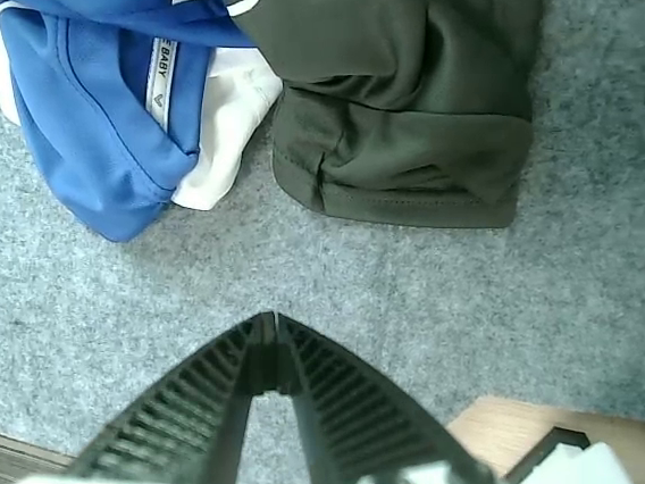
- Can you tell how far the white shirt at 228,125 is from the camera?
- 23.2 centimetres
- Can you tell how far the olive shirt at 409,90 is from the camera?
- 20.5 centimetres
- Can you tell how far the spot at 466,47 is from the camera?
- 18.5 centimetres
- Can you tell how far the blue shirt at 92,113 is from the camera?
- 21.8 centimetres
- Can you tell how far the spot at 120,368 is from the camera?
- 28.8 centimetres
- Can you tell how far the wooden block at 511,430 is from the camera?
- 24.6 centimetres
